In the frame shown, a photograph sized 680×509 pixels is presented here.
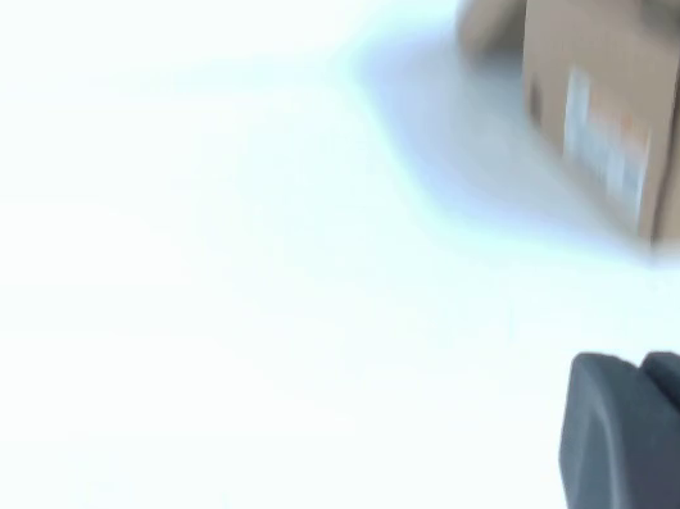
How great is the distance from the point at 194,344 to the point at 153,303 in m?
0.042

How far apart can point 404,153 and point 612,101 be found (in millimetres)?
141

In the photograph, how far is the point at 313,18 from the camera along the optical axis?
2.236ft

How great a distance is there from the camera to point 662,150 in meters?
0.405

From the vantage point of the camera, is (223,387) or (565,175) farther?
(565,175)

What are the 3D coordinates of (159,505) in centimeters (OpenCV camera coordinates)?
(-6.8, 9.6, 29.6)

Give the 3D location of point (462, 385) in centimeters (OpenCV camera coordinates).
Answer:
(5.4, 5.7, 34.1)

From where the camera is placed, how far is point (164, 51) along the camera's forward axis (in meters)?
0.679

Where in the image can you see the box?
[603, 121]

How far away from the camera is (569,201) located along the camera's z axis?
0.470 m

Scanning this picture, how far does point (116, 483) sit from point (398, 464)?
11.1 cm

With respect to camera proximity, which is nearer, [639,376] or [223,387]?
[639,376]

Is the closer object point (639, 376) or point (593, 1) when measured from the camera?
point (639, 376)

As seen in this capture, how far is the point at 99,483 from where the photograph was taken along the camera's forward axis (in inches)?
11.99

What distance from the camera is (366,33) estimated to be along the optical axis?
2.280 ft

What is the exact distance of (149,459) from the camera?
316 mm

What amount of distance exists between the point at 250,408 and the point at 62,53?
45.7cm

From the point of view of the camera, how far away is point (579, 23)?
0.482 m
